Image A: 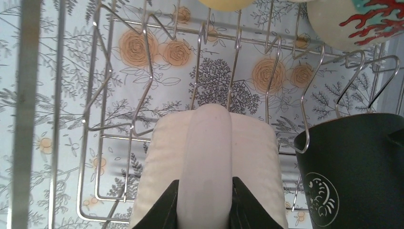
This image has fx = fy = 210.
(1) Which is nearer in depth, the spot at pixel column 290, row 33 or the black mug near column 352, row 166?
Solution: the black mug near column 352, row 166
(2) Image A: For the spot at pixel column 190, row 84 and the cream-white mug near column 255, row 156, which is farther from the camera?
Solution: the spot at pixel column 190, row 84
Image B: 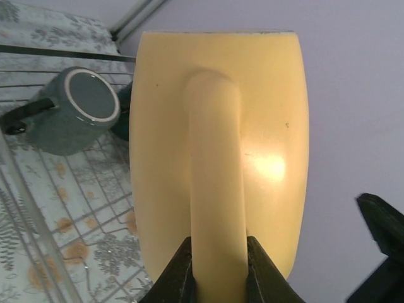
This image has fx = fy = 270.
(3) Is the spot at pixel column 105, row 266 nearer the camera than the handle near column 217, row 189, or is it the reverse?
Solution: the handle near column 217, row 189
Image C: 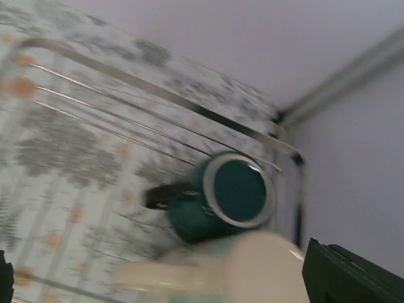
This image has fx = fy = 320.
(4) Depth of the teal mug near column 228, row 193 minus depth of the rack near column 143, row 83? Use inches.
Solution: -5.2 inches
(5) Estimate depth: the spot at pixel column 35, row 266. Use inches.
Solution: 11.8 inches
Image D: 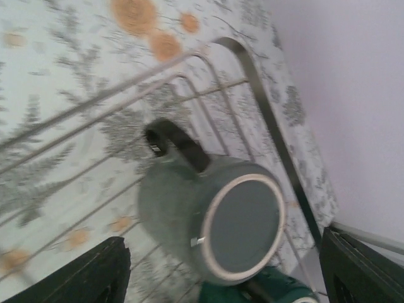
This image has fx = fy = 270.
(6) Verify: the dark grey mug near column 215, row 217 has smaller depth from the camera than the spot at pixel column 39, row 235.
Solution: yep
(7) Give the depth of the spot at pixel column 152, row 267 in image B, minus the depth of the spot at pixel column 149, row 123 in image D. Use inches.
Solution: -5.5 inches
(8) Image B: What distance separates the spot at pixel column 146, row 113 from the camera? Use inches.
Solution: 3.7 inches
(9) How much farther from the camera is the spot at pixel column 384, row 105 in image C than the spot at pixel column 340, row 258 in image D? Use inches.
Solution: 12.6 inches
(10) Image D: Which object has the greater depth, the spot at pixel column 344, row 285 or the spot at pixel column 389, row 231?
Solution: the spot at pixel column 389, row 231
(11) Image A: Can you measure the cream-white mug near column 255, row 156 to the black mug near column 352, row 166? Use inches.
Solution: 3.1 inches
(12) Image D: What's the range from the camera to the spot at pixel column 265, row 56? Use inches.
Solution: 12.8 inches
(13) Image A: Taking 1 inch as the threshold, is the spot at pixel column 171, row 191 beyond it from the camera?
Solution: yep
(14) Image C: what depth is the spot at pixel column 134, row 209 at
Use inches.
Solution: 14.4 inches
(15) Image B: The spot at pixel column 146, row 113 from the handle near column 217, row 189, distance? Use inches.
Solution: 1.6 inches
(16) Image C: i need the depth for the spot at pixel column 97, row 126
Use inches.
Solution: 15.1 inches
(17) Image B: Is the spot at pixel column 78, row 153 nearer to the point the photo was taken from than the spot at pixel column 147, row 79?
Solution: nope
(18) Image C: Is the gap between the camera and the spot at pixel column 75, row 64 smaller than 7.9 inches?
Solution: nope
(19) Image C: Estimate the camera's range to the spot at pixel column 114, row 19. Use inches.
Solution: 17.3 inches
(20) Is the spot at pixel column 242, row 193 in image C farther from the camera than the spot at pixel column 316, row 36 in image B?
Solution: nope
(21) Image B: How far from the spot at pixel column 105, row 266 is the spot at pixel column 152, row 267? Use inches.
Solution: 12.2 inches
